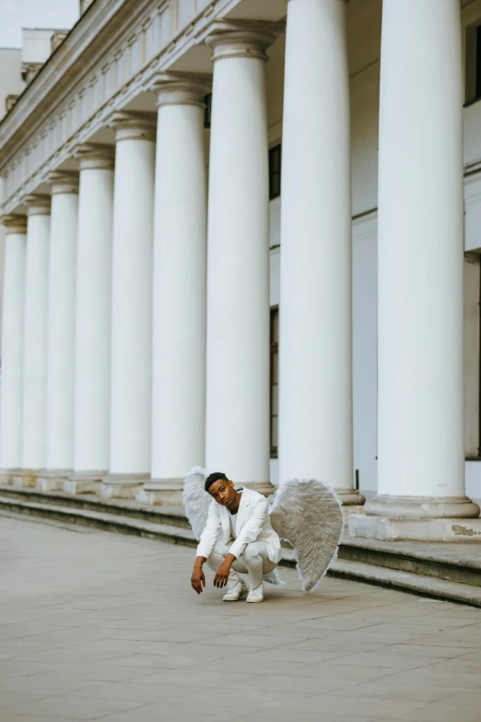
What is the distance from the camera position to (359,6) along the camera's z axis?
2119 centimetres

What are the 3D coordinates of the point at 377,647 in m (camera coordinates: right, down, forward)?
(1.00, 2.10, 8.88)

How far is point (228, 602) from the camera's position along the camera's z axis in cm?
1172

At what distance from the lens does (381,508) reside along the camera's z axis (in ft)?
46.4

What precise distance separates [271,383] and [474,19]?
1125cm

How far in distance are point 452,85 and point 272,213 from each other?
14876 mm

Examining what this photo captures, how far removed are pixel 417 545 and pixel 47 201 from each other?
22927 millimetres

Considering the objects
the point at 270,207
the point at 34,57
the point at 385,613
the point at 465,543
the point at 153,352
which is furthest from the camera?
the point at 34,57

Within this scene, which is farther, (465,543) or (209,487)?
(465,543)

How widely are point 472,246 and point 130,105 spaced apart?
26.8 ft

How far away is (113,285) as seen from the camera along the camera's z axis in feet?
85.0

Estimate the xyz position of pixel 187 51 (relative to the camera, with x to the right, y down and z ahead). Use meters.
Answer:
(-0.92, -5.38, 21.05)

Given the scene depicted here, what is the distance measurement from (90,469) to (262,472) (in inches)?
392

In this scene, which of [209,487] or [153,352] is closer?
[209,487]

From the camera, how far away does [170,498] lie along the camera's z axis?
22.2 m

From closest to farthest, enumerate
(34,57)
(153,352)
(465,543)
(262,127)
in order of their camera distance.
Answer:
(465,543)
(262,127)
(153,352)
(34,57)

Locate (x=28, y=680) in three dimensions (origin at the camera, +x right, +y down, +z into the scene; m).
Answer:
(-1.39, 2.09, 7.95)

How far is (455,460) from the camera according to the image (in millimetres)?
13992

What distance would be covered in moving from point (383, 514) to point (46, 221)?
22042mm

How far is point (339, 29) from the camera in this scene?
663 inches

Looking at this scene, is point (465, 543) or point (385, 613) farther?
point (465, 543)

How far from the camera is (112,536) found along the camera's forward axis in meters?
21.0

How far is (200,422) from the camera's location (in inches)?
895
